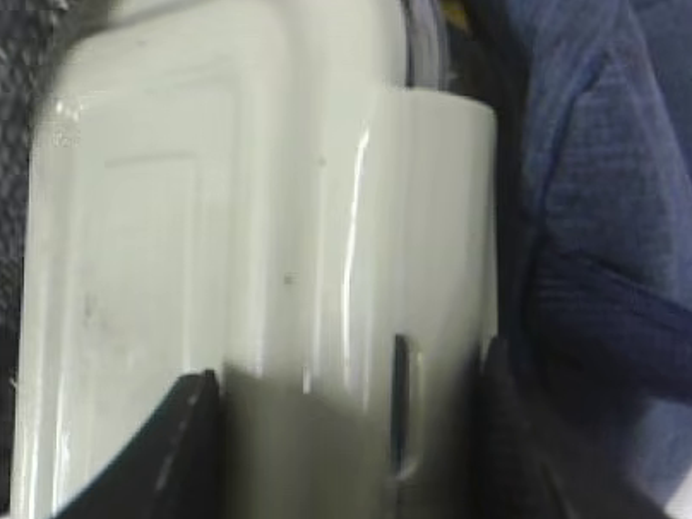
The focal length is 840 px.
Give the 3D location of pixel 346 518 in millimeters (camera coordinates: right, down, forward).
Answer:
(0, 31, 100)

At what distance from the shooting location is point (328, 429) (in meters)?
0.10

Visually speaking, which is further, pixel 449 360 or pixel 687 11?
pixel 687 11

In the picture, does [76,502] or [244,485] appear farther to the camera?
[244,485]

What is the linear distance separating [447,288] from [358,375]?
0.01m

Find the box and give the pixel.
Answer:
(254, 131)

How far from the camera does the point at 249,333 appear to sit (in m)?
0.10

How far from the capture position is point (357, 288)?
100 mm

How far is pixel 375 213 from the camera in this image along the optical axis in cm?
10.0

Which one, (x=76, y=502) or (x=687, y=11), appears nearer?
(x=76, y=502)

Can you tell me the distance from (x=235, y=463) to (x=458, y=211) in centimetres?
4.2

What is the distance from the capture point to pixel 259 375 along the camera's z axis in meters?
0.10

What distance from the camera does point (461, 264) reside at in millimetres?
104

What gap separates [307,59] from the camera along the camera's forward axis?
104mm

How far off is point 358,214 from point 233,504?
0.04 metres

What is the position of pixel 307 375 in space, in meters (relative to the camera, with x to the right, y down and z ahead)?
(-0.005, 0.014, 0.101)

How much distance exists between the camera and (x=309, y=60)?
0.340ft
